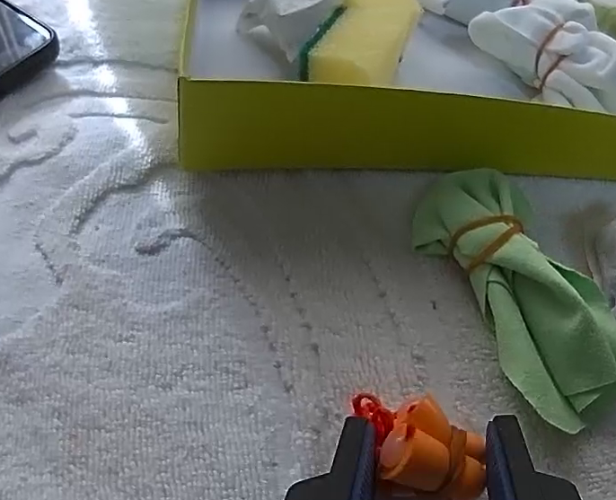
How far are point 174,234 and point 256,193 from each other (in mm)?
30

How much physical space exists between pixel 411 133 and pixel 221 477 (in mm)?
116

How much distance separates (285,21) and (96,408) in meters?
0.15

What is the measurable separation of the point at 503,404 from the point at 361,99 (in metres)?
0.10

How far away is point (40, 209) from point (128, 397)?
0.07m

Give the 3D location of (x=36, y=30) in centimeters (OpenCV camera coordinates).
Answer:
(-12.3, -9.5, 20.8)

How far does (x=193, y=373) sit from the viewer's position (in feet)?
0.44

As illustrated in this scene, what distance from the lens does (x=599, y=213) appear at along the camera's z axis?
19.0 cm

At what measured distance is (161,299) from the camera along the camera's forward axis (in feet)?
0.49

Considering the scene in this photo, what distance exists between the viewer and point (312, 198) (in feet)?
0.58

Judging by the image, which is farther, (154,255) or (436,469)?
(154,255)

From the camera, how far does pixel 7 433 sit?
11.8cm

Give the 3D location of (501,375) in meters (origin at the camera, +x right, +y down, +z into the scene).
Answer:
(0.053, 0.035, 0.143)

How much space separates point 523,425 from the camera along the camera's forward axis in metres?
0.13

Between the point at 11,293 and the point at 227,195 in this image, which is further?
the point at 227,195

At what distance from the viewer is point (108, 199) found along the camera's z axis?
17.0cm

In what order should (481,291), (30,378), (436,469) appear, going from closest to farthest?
(436,469) → (30,378) → (481,291)

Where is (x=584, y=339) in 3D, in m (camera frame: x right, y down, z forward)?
(0.074, 0.024, 0.134)

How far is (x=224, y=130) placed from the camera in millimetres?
162

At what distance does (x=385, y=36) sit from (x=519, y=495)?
15.6cm

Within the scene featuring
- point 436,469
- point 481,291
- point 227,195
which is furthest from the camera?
point 227,195

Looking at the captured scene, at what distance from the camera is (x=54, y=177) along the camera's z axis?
0.569 ft
